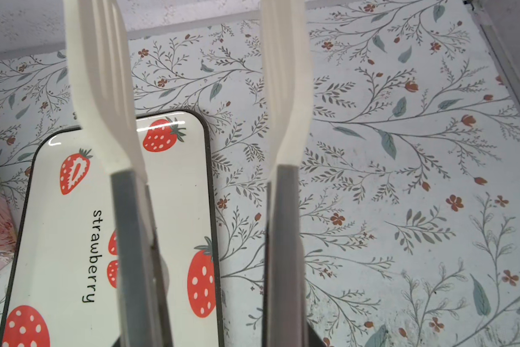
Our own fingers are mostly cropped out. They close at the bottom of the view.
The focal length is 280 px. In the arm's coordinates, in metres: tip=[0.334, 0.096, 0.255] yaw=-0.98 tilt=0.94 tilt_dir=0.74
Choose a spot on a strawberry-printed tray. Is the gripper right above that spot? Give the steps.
Strawberry-printed tray: at (60, 317)
Spot straight below the gripper: (260, 321)
Gap right in the picture ≈ -0.239 m
Gap up in the picture ≈ 0.005 m
Picture right, in the arm's axes = (cos(yaw), sin(yaw)) = (cos(-0.98), sin(-0.98)) = (0.557, -0.830)
Picture up, in the arm's axes = (-sin(yaw), cos(yaw)) = (0.830, 0.557)
Move = gap right · picture right + gap up · picture up = -0.239 · (0.557, -0.830) + 0.005 · (0.830, 0.557) = (-0.129, 0.201) m
Target = tip + move = (0.334, 0.096) + (-0.129, 0.201) = (0.205, 0.297) m
Length of the move = √((-0.129)² + 0.201²) = 0.239 m
Lined up (within 0.02 m)? 0.239 ≥ 0.02, so no
